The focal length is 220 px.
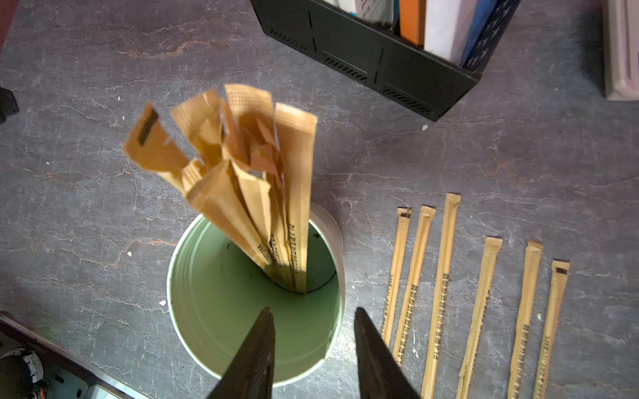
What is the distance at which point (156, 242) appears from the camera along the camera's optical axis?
308 millimetres

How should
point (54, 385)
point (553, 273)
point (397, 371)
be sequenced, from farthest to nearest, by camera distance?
point (54, 385) → point (553, 273) → point (397, 371)

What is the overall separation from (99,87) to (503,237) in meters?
0.58

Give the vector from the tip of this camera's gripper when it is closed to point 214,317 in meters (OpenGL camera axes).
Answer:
(-0.072, -0.030, -0.064)

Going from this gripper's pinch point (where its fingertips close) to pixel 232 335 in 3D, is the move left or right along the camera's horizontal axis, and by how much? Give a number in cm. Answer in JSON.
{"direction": "left", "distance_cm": 6.1}

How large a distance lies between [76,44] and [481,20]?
54.8 cm

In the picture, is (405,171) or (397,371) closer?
(397,371)

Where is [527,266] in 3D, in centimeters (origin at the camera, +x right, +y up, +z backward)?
(23.7, -7.4, -25.1)

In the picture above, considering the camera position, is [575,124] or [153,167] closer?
[153,167]

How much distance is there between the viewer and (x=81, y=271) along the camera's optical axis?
31.9cm

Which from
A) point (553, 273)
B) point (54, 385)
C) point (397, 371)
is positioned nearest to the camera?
point (397, 371)

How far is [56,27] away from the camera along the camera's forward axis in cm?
34.9

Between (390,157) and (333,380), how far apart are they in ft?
0.86

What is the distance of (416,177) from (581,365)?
0.26 m

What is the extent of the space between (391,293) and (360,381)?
0.20 metres

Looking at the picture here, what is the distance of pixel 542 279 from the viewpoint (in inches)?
9.87

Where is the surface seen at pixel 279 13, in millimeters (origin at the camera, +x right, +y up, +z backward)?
(-40, 189, -249)

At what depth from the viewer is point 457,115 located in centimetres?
27.1

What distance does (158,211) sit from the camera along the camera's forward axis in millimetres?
310

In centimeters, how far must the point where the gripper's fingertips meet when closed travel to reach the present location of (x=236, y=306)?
11.7

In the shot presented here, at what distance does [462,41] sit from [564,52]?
6.70 inches

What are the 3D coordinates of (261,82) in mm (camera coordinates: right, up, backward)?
(-72, 142, -303)

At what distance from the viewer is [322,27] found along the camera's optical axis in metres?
0.23

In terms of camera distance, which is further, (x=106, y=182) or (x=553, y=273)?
(x=106, y=182)

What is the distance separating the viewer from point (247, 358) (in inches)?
2.74

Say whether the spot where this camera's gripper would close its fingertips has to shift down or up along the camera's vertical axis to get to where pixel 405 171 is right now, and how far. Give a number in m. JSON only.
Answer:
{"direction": "up", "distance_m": 0.079}

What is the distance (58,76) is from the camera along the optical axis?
1.125ft
